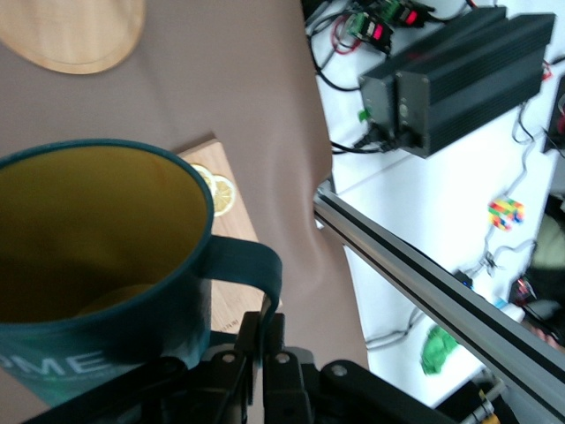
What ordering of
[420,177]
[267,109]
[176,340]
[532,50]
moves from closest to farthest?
1. [176,340]
2. [267,109]
3. [532,50]
4. [420,177]

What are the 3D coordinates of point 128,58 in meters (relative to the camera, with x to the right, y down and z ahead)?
(-0.164, -0.164, 0.355)

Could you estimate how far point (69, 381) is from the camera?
0.341 ft

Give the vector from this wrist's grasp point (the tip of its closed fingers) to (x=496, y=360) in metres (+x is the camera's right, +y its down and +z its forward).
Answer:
(0.204, 0.071, 0.147)

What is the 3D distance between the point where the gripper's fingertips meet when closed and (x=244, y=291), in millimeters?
407

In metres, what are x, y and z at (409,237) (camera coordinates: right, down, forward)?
(0.276, 0.048, 0.761)

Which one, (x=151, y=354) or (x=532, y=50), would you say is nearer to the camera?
(x=151, y=354)

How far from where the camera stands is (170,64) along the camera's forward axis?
14.85 inches

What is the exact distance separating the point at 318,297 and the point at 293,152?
323 millimetres

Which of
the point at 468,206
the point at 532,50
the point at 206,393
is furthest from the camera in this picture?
the point at 468,206

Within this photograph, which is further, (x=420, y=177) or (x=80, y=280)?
(x=420, y=177)

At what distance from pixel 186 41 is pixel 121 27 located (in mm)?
67

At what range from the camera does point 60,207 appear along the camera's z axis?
143 mm

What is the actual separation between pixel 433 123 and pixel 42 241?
0.455m

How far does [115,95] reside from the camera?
365 mm

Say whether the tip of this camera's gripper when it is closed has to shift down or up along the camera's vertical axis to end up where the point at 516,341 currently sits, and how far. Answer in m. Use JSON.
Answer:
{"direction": "down", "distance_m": 0.051}

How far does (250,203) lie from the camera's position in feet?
1.628

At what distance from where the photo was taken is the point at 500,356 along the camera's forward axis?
30.6 cm

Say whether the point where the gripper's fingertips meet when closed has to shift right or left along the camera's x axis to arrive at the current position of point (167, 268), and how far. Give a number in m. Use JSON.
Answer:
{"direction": "left", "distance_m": 0.052}

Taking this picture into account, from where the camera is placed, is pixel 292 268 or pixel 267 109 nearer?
pixel 267 109

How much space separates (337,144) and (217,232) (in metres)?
0.224

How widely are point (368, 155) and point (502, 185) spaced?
473 millimetres

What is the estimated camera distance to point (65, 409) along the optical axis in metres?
0.093

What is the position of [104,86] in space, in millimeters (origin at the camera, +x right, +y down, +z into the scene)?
(-190, -136, 356)

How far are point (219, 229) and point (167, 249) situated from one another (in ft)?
1.028

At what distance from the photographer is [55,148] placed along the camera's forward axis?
132mm

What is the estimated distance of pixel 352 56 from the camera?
49.1 centimetres
